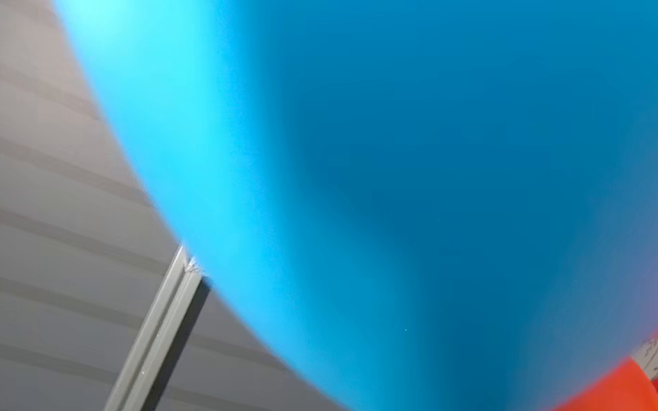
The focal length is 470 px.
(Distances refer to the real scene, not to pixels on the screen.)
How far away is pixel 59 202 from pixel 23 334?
12.3cm

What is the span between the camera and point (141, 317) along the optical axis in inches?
21.54

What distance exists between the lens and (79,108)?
0.491 m

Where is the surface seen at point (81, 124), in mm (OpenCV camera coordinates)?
(-220, -74, 496)

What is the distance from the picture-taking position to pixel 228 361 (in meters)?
0.565

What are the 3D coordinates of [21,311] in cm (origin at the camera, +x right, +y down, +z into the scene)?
(-27.6, 8.8, 53.0)

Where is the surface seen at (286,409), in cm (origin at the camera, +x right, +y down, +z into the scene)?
(-4.1, 21.8, 58.8)

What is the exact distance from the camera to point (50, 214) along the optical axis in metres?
0.512

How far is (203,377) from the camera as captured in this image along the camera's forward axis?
1.854ft

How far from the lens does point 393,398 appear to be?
7.0 cm

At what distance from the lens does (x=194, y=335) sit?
553 millimetres

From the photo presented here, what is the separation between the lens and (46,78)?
0.482 metres

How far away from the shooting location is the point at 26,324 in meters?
0.533
